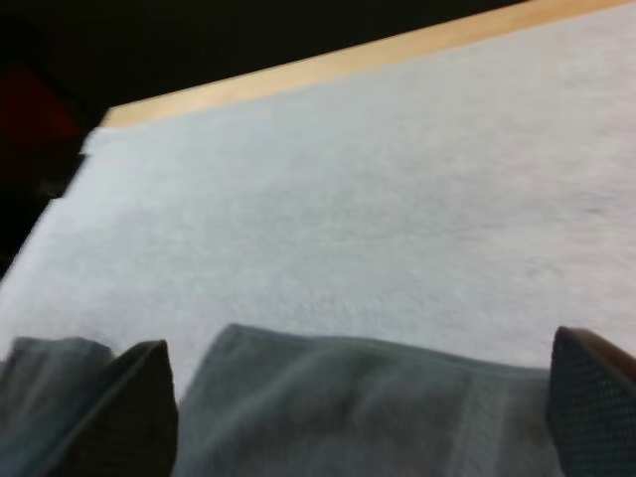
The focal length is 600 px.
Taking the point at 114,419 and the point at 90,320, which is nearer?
the point at 114,419

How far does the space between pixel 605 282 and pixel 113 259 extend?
1.523 feet

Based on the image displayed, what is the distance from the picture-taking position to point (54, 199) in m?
0.814

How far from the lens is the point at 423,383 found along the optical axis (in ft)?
1.205

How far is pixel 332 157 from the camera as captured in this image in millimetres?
530

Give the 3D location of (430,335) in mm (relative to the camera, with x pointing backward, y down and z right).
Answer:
(-384, 56, 67)

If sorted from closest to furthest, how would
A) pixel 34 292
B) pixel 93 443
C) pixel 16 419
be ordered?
1. pixel 93 443
2. pixel 16 419
3. pixel 34 292

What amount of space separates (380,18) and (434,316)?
0.362 m

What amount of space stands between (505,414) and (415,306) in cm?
9.4

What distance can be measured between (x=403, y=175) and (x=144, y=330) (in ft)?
0.857

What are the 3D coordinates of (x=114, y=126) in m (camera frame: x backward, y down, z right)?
(-0.795, -0.158, -0.275)

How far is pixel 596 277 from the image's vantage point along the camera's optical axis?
1.149ft

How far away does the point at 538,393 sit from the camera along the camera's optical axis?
331 mm

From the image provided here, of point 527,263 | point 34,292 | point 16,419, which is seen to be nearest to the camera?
point 527,263

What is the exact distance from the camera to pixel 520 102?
452 millimetres

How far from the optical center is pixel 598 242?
1.185 feet

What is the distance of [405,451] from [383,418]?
2.5cm

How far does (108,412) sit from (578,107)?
1.355ft

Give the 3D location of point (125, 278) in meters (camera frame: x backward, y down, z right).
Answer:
(-0.591, 0.030, -0.194)

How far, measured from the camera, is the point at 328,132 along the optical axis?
0.553 m

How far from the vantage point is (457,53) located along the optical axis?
1.699 ft

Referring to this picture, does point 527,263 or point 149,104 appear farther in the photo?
point 149,104

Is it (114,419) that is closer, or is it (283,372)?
(114,419)
